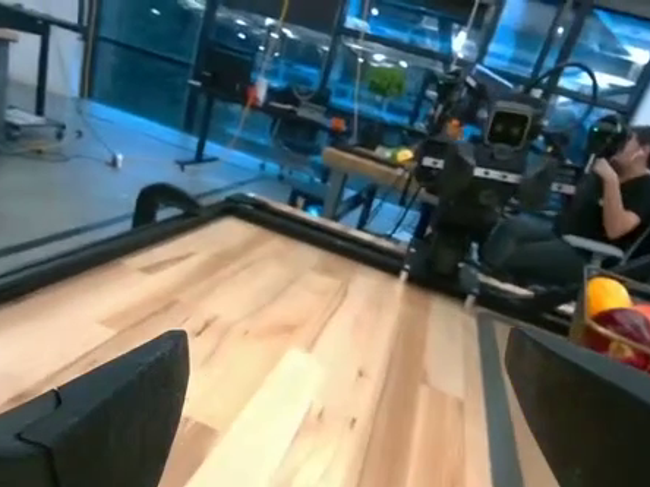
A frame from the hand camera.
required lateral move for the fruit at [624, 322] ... right
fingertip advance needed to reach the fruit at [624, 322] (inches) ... 11.5
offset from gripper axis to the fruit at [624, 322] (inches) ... right by 11.1, then down by 5.5
